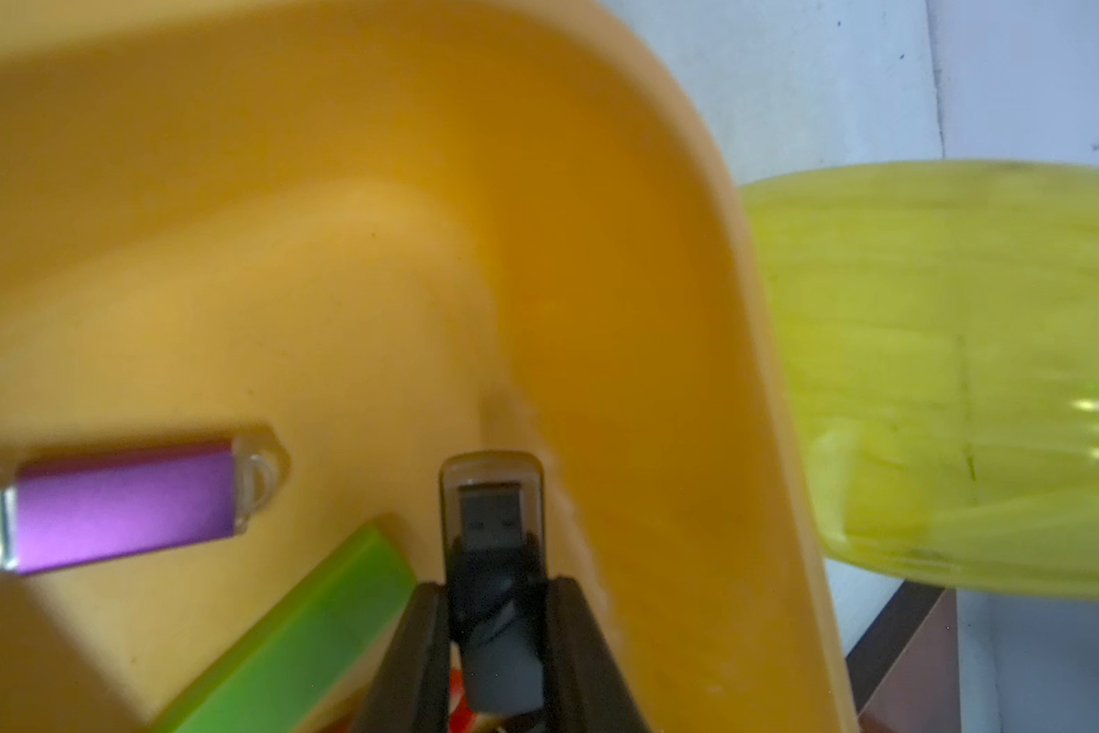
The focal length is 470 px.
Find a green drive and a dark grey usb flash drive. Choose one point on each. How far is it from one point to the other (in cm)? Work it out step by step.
Green drive: pixel (295, 645), depth ~ 9.9 cm
Dark grey usb flash drive: pixel (492, 530), depth ~ 7.7 cm
Gap across the image ~ 5.2 cm
Depth gap = 9.9 - 7.7 = 2.2 cm
Distance = sqrt(gap across the image**2 + depth gap**2) = sqrt(5.2**2 + 2.2**2) = 5.6 cm
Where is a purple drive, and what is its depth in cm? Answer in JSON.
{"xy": [123, 503], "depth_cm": 8.2}
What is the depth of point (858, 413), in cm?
8.9
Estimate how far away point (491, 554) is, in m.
0.08
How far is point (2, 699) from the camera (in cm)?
8.2
